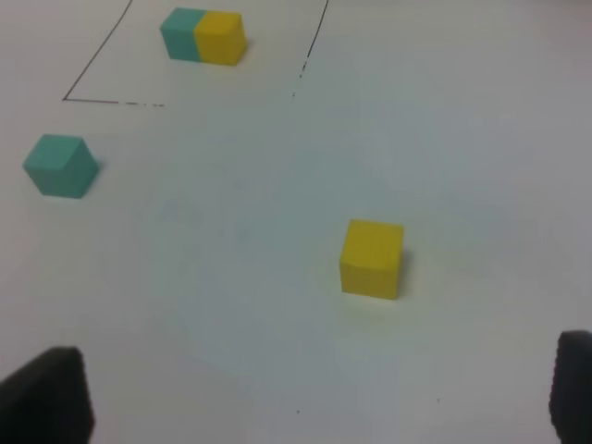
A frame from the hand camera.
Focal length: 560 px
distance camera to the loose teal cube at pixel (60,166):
47cm.
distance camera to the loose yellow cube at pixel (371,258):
39cm.
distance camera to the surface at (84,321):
42cm.
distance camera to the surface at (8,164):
54cm.
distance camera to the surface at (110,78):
61cm.
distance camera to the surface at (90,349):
40cm.
